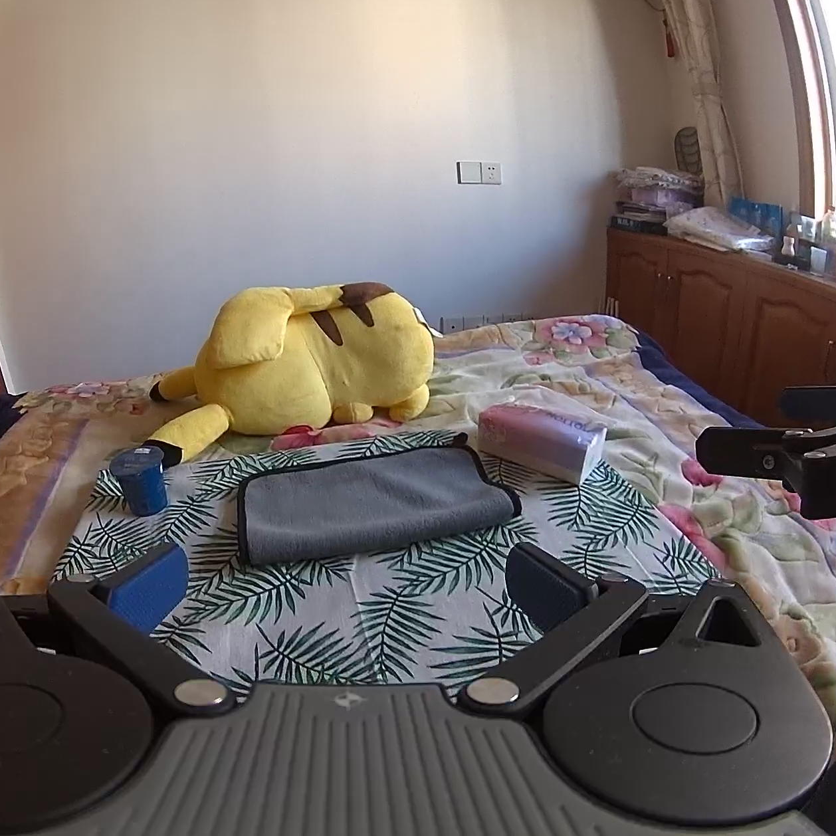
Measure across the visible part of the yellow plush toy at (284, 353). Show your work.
Physical size: about 22.7 cm
Edge pixels: (272, 287), (298, 430)
Apparent size = sqrt((298 - 272)^2 + (430 - 287)^2) = 145 px
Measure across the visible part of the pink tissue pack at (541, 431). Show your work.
Physical size: about 7.6 cm
Edge pixels: (530, 468), (548, 410)
Apparent size = sqrt((548 - 530)^2 + (468 - 410)^2) = 61 px
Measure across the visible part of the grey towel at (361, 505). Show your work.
Physical size: about 29.7 cm
Edge pixels: (237, 523), (503, 485)
Apparent size = sqrt((503 - 237)^2 + (523 - 485)^2) = 269 px
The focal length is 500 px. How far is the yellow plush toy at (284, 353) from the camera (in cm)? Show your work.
Distance from the camera = focal length * physical size / apparent size = 500 * 22.7 / 145 = 78.3 cm
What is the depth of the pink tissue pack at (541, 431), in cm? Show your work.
Distance from the camera = focal length * physical size / apparent size = 500 * 7.6 / 61 = 62.3 cm
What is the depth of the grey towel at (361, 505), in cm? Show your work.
Distance from the camera = focal length * physical size / apparent size = 500 * 29.7 / 269 = 55.2 cm
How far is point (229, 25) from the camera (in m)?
1.237
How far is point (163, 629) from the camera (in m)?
0.397
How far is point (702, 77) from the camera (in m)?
1.098
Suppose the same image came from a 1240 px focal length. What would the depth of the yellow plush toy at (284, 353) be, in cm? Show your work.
Distance from the camera = focal length * physical size / apparent size = 1240 * 22.7 / 145 = 194.1 cm
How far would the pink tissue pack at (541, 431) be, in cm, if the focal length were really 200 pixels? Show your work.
Distance from the camera = focal length * physical size / apparent size = 200 * 7.6 / 61 = 24.9 cm
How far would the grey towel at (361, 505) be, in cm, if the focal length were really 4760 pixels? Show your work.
Distance from the camera = focal length * physical size / apparent size = 4760 * 29.7 / 269 = 525.5 cm
